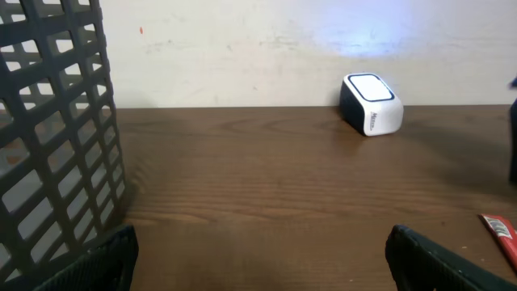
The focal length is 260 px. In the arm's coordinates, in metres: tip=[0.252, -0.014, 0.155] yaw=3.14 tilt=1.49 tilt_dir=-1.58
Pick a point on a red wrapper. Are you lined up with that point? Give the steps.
Red wrapper: at (499, 225)
Going straight down, the gripper lands: below the picture
Offset right in the picture ≈ 0.296 m
Offset up in the picture ≈ 0.157 m
Picture right, in the arm's axes = (cos(yaw), sin(yaw)) = (cos(3.14), sin(3.14)) = (-1.000, 0.002)
Picture up, in the arm's axes = (-sin(yaw), cos(yaw)) = (-0.002, -1.000)
Move = offset right * picture right + offset up * picture up = 0.296 * (-1.000, 0.002) + 0.157 * (-0.002, -1.000) = (-0.296, -0.156) m
Goal = tip + move = (0.252, -0.014) + (-0.296, -0.156) = (-0.044, -0.170) m
Distance to move = sqrt((-0.296)^2 + (-0.156)^2) = 0.335 m
Lined up (within 0.02 m)? 0.335 >= 0.02, so no
